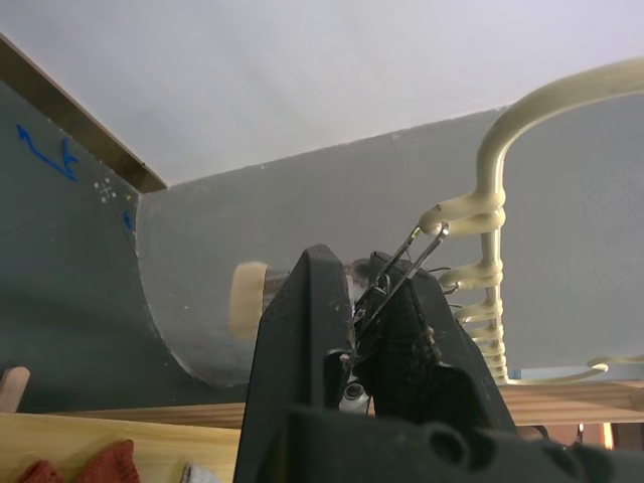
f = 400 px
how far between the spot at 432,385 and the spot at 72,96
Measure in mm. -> My estimate is 909 mm.
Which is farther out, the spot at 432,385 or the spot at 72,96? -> The spot at 72,96, I'd say.
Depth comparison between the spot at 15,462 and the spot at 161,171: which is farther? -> That's the spot at 161,171.
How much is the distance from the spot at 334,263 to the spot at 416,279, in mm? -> approx 16 mm
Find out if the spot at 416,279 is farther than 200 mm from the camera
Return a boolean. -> False
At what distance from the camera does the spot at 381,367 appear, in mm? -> Its depth is about 77 mm.
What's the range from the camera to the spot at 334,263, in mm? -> Looks like 78 mm.
